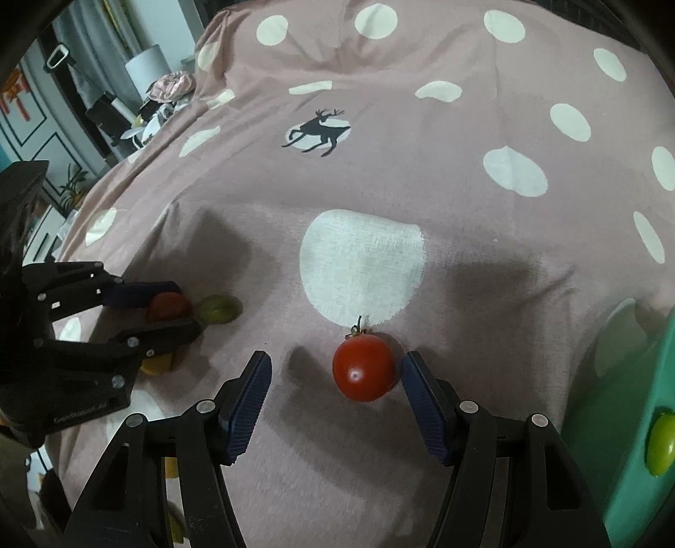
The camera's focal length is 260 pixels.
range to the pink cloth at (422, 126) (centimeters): 22.2
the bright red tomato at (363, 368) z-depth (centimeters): 10.7
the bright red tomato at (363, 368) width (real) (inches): 1.2
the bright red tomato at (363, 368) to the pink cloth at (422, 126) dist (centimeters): 24.5
